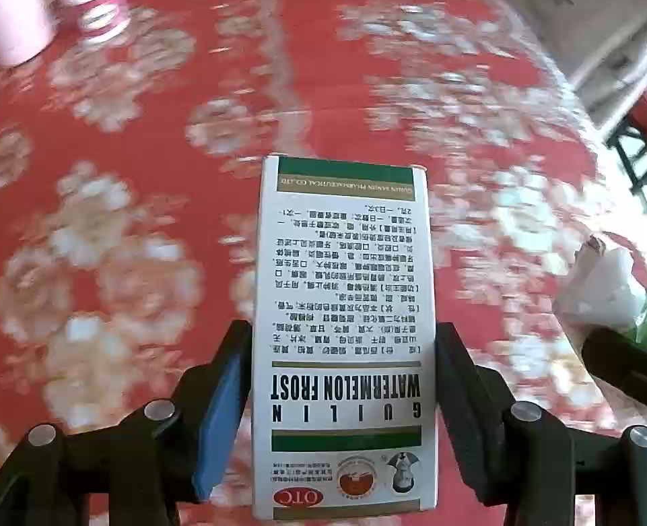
Depth of pixel 447,359 from the viewer (centimetres)? Answer: 9.8
How far is pixel 396,423 from me, looking through this camera (centimetres)? Answer: 10.0
Verify: pixel 317,64 has smaller depth from the camera than pixel 380,447. Answer: No
How far off is pixel 396,423 from pixel 447,359 (centimetres)? Answer: 2.1
Please determine how far apart pixel 320,252 and pixel 354,259 are. Measure in centimetres. Answer: 0.9
the depth at pixel 320,252 (centimetres)? Answer: 10.8
